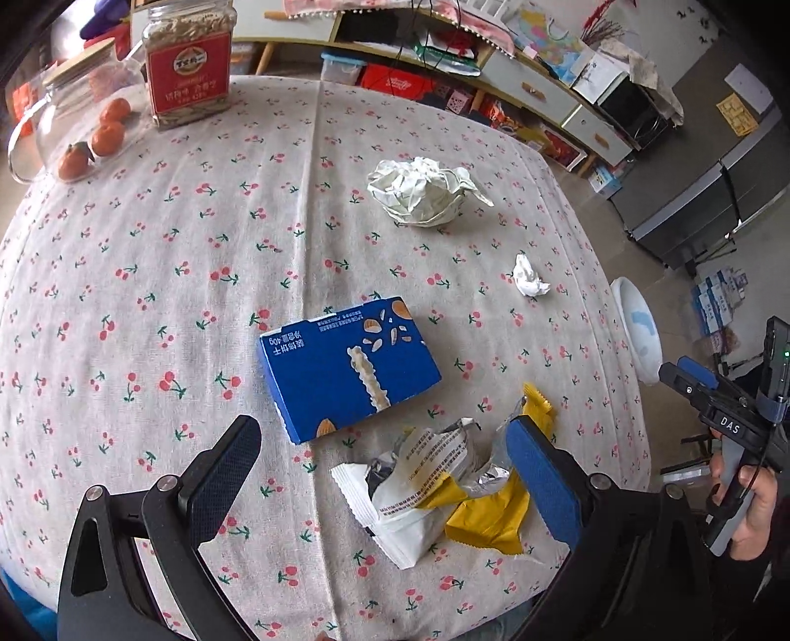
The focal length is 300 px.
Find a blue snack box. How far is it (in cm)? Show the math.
Pixel: (348, 368)
Opposite edges: (327, 315), (369, 416)
Apparent size = √((369 - 327)² + (416 - 315)²) = 109 px
Actual size ≈ 5.8 cm
Distance from the camera = focal length × actual size / apparent size = 300 × 5.8 / 109 = 16.0 cm
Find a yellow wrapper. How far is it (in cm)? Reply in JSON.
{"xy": [493, 517], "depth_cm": 15.3}
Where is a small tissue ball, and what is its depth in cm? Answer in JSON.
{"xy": [528, 278], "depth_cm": 24.9}
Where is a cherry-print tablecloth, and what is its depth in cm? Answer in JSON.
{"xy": [147, 295], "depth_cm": 15.0}
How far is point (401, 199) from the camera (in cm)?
21.6
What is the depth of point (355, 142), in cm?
26.2
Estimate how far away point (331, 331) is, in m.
0.158
